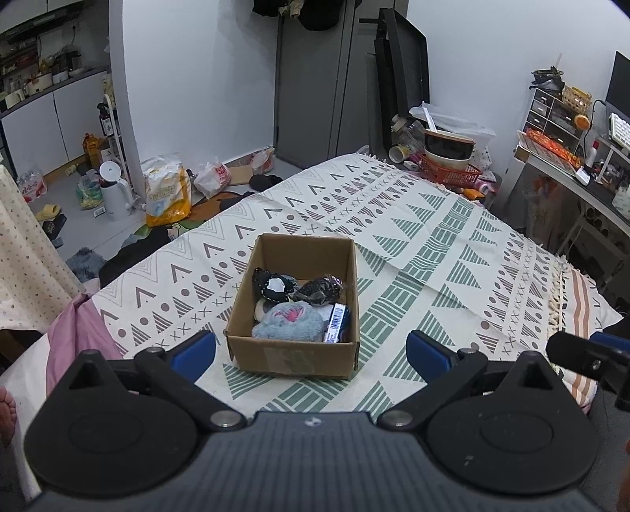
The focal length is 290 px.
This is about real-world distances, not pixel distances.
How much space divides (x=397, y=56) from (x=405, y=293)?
2.499 feet

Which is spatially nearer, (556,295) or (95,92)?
(556,295)

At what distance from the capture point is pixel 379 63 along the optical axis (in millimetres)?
808

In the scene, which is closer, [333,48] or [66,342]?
[66,342]

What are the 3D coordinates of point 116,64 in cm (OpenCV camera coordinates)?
(-88.9, -90.1, 87.4)

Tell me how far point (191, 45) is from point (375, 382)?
1.51 meters

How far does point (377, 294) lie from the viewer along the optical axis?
0.50 m

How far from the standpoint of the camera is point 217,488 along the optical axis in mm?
39

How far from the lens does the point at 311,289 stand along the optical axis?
435 millimetres

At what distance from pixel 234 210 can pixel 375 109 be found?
609 millimetres

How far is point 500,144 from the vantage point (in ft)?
3.11

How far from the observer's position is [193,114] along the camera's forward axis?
4.146 feet

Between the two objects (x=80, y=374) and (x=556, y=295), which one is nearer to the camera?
(x=80, y=374)

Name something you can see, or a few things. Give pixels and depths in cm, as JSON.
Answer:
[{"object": "cardboard box", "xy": [293, 311], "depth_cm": 39.5}, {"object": "patterned bed cover", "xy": [433, 244], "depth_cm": 60.2}, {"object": "small packet", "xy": [337, 329], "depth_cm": 36.2}]

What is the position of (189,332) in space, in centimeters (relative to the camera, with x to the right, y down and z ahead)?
(-19.4, 11.0, 43.0)

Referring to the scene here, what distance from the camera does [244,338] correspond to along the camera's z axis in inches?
12.51

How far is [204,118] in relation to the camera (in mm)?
1328

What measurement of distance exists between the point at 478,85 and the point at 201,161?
1.41 metres
